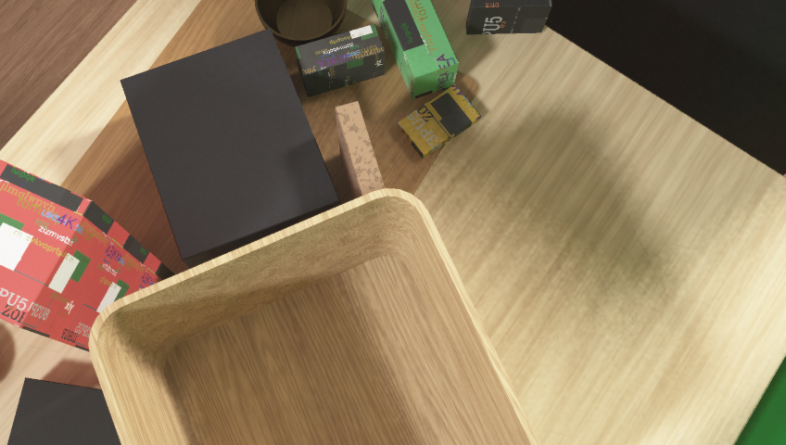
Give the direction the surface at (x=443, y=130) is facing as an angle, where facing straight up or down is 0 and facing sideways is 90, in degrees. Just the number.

0

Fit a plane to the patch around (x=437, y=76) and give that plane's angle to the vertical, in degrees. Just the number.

0

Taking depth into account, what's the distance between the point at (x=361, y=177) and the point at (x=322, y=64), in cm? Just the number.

13.9

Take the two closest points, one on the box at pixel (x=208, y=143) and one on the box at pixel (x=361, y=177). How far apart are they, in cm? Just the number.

1.5

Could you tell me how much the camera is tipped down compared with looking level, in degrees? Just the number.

74

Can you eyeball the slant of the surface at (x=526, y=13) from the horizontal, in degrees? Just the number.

90

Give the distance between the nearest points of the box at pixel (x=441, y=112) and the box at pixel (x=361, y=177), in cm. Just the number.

3.9

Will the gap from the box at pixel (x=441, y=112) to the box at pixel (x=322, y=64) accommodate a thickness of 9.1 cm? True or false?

False

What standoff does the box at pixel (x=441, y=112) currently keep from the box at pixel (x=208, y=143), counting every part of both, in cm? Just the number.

7.8

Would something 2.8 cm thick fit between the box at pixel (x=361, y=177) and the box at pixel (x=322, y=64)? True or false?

True

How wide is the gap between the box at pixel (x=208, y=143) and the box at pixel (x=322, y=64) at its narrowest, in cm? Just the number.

1.2

